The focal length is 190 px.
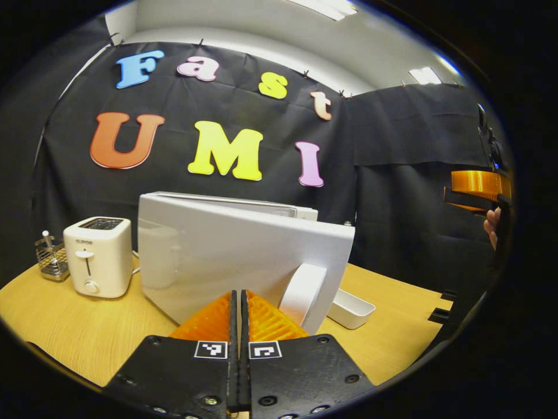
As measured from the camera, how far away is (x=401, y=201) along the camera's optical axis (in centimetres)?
94.7

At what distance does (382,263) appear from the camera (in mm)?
1004

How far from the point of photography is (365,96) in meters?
1.079

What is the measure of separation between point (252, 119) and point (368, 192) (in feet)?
2.779

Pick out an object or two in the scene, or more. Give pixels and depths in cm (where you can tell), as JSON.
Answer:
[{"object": "wire rack", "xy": [50, 259]}, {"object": "white toaster", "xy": [98, 256], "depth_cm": 19.1}]

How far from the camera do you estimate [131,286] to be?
28.0cm

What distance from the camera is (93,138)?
391mm

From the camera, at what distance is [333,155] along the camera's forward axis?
1070 millimetres

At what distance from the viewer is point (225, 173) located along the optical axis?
754 millimetres

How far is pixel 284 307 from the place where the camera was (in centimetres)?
11.2

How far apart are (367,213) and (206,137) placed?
3.388 ft

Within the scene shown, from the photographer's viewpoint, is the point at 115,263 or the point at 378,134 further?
the point at 378,134

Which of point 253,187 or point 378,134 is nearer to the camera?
point 253,187

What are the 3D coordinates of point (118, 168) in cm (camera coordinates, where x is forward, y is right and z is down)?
(48.5, -58.3, -18.3)

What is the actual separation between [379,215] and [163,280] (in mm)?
1162

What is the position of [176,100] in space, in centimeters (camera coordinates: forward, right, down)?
(60.7, -42.8, -56.7)

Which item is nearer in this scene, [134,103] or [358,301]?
[358,301]

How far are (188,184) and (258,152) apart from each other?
0.370 metres
